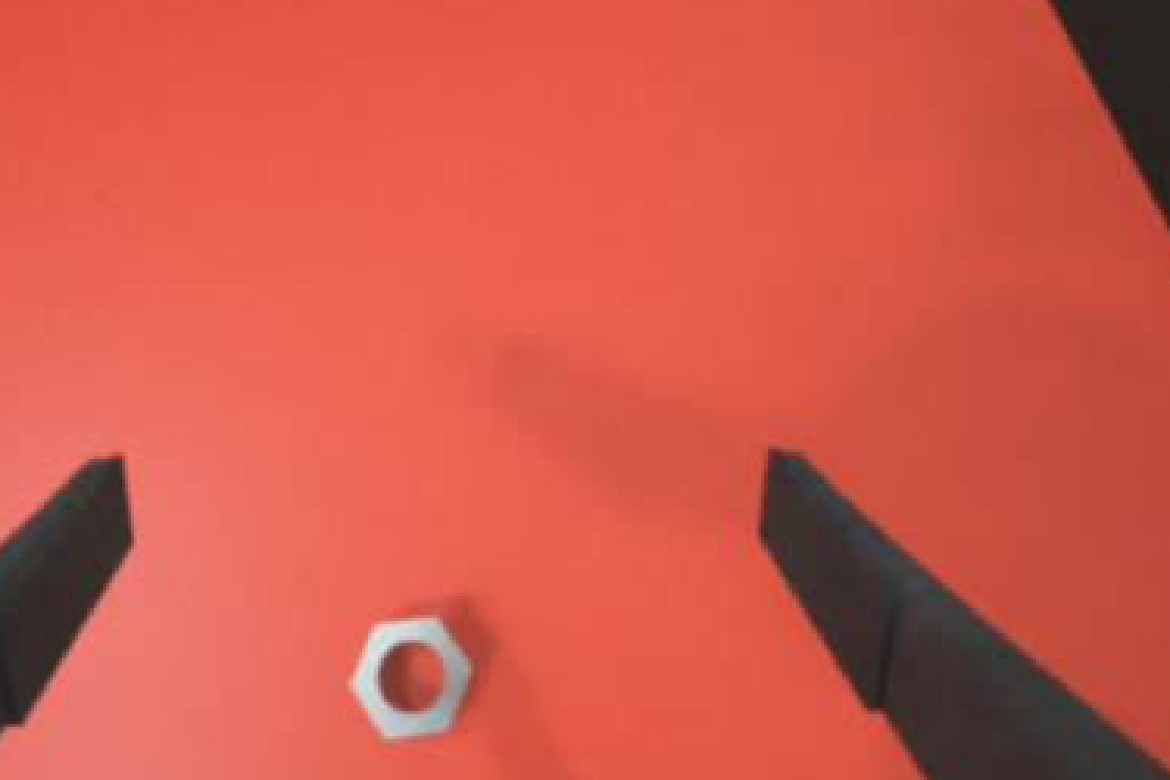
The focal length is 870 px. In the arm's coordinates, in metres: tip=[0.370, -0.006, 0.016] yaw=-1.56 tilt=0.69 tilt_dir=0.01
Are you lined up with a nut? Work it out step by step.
Nut: pixel (372, 694)
Where the gripper would land, going straight down: (449, 566)
Gap right in the image ≈ -0.019 m
Gap up in the image ≈ -0.031 m
Image right, in the arm's axes = (cos(yaw), sin(yaw)) = (cos(-1.56), sin(-1.56)) = (0.011, -1.000)
Image up, in the arm's axes = (-sin(yaw), cos(yaw)) = (1.000, 0.011)
Move = gap right × image right + gap up × image up = -0.019 × (0.011, -1.000) + (-0.031) × (1.000, 0.011) = (-0.031, 0.019) m
New position = tip + move = (0.370, -0.006) + (-0.031, 0.019) = (0.339, 0.013) m
Length of the move = √((-0.031)² + 0.019²) = 0.036 m
Lined up (within 0.02 m)? 0.036 ≥ 0.02, so no
